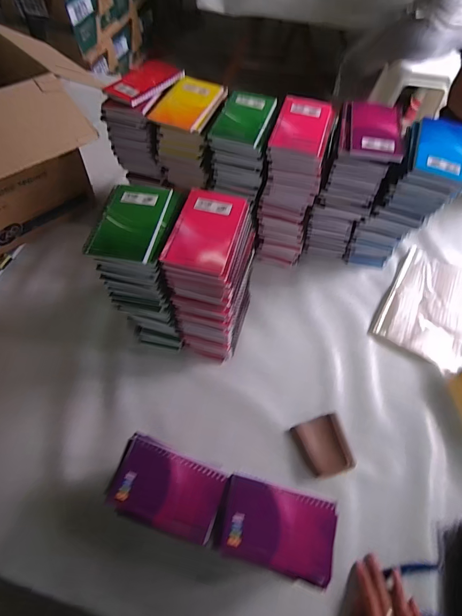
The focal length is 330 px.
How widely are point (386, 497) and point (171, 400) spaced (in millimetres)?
407

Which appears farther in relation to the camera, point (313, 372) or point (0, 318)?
point (0, 318)

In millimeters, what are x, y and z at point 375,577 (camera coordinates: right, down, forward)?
(212, 395, 487)

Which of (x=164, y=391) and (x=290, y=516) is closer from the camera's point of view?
(x=290, y=516)

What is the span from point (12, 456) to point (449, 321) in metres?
1.09

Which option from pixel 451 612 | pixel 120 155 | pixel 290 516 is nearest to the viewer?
pixel 290 516

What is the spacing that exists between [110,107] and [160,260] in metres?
0.36

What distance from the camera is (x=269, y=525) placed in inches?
16.07

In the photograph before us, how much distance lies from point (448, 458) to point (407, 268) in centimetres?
40.4

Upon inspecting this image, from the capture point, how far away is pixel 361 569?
1.631ft

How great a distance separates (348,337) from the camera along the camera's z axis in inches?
27.04

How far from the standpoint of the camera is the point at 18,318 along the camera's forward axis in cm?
78.5

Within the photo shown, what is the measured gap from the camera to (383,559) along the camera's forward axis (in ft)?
1.69

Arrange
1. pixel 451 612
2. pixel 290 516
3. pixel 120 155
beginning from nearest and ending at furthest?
pixel 290 516 → pixel 451 612 → pixel 120 155

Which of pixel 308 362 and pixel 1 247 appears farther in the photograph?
pixel 1 247

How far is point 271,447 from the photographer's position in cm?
58.4

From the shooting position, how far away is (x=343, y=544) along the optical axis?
52.1 cm

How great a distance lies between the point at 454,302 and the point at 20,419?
107.3cm

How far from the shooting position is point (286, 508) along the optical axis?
16.34 inches

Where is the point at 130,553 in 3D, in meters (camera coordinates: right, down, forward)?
(-0.160, 0.392, 0.531)

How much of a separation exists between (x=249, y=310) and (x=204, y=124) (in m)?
0.35

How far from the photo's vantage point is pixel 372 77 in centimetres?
194.9

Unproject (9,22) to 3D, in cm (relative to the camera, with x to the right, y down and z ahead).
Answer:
(-132.2, -170.4, 197.8)
